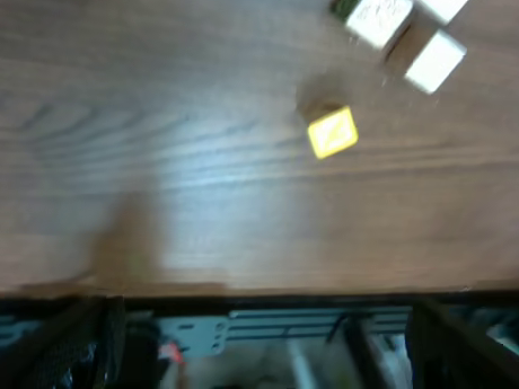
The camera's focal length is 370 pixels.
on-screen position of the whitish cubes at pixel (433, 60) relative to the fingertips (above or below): Above
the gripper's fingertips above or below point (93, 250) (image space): Below
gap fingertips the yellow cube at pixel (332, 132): 18.4 centimeters
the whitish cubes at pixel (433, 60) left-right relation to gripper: Right
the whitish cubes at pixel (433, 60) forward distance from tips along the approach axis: 17.8 centimeters
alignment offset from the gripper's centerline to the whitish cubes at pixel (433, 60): Right: 11.8 centimeters, up: 4.2 centimeters
